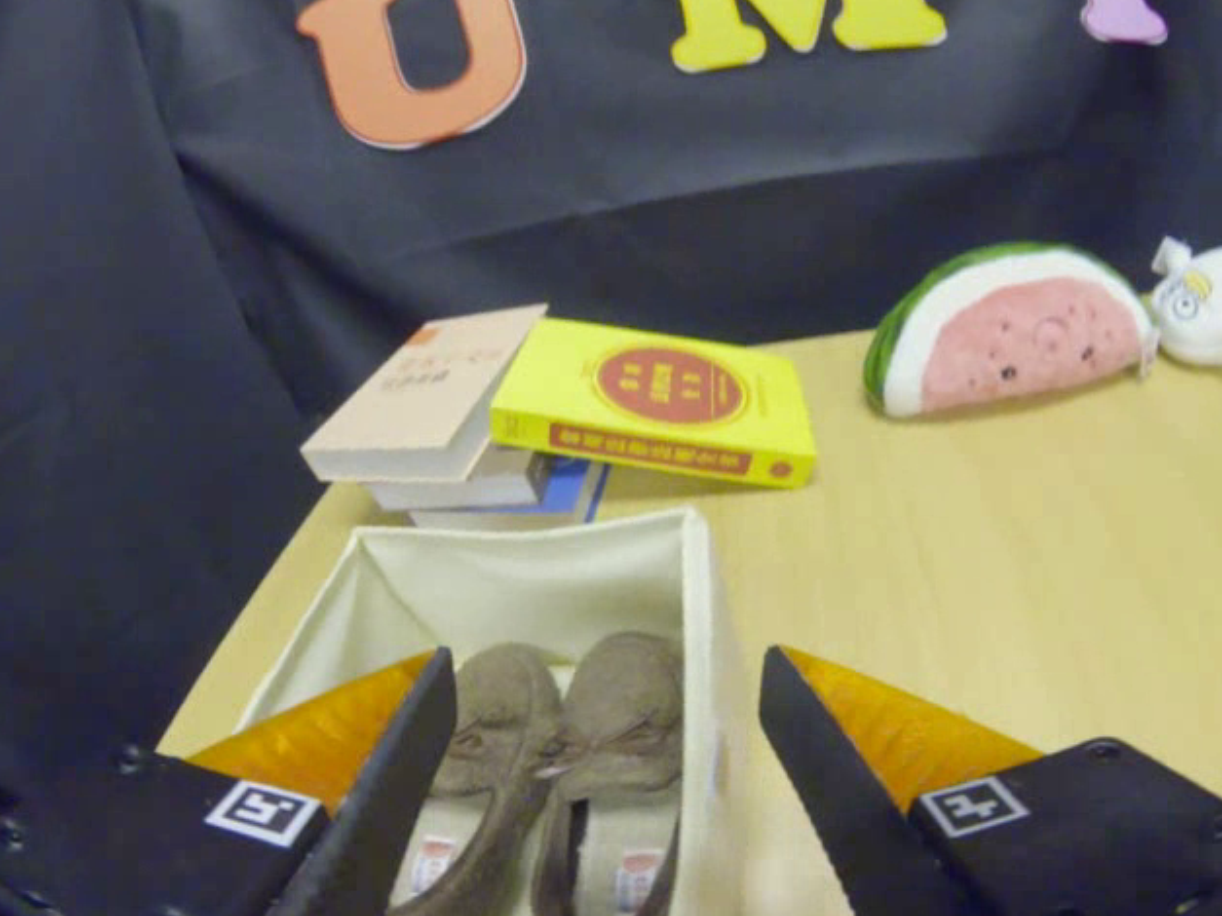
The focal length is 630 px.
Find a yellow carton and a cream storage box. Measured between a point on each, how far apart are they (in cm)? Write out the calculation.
Yellow carton: pixel (628, 398), depth ≈ 50.6 cm
Cream storage box: pixel (427, 587), depth ≈ 30.5 cm
Gap in the image plane ≈ 15.4 cm
Depth gap = 50.6 − 30.5 = 20.1 cm
Straight-line distance = √(gap in the image plane² + depth gap²) = √(15.4² + 20.1²) = 25.3 cm
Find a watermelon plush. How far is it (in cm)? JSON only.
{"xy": [1018, 324], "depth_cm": 47.5}
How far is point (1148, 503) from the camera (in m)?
0.351
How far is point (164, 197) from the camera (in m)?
0.719
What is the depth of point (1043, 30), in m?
0.547
